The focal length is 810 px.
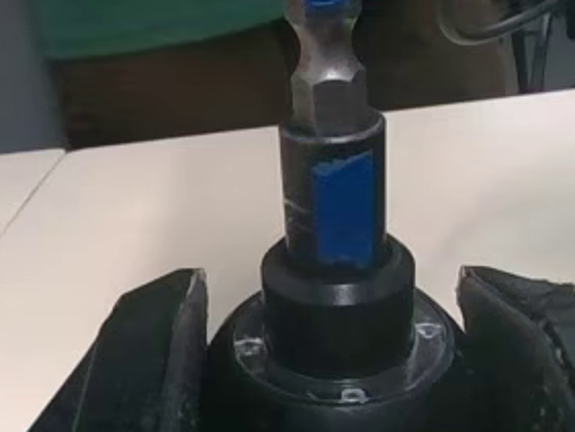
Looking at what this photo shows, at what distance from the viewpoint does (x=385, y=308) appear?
7.7cm

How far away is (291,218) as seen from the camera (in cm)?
7.8

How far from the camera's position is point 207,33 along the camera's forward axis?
0.65 meters

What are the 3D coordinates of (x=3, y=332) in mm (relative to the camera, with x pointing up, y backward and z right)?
(-59, -400, -142)

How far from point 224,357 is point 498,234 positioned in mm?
342

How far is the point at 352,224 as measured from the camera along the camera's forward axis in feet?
0.25

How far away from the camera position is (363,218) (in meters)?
0.08

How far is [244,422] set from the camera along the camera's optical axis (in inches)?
3.12

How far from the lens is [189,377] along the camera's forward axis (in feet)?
0.25

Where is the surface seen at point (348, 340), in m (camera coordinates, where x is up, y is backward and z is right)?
(-0.012, -0.077, 0.006)

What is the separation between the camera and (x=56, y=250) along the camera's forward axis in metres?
0.47

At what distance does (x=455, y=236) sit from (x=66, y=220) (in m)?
0.24

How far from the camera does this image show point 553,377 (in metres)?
0.07

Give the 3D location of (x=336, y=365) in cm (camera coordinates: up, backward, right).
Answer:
(-1.4, -7.8, 0.5)
